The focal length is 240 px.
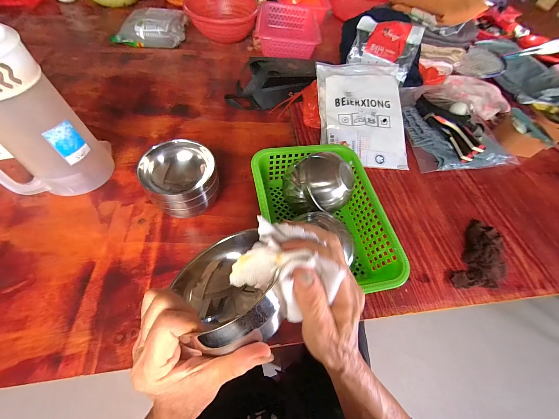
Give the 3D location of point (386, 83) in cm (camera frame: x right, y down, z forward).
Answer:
(29.5, -34.8, 65.2)

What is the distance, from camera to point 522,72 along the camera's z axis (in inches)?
38.50

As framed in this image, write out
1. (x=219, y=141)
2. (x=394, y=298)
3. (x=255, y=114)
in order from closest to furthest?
(x=394, y=298) → (x=219, y=141) → (x=255, y=114)

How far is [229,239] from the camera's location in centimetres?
28.1

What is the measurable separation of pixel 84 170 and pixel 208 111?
332mm

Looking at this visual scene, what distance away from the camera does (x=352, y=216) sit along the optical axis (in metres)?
0.492

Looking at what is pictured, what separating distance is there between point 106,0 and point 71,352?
1.289 meters

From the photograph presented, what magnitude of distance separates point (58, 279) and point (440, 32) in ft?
3.981

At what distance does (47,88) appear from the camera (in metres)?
0.372

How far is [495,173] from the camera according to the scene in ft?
2.095

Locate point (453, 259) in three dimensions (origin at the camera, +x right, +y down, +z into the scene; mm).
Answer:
(359, 104, 487)

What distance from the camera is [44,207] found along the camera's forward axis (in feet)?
1.507

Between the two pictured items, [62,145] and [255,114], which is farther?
[255,114]

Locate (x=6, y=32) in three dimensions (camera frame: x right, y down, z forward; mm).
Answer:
(-367, -238, 319)

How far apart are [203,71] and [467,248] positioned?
0.862m

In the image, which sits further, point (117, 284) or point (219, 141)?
point (219, 141)

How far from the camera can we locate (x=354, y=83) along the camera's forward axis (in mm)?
644

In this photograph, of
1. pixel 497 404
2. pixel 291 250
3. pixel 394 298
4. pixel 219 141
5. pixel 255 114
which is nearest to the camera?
pixel 291 250

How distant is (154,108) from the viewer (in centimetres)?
64.3

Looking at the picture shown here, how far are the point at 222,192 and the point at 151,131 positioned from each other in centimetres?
26.5

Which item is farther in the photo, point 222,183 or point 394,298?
point 222,183

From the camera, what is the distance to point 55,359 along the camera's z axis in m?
0.337

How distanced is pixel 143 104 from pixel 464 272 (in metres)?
0.864
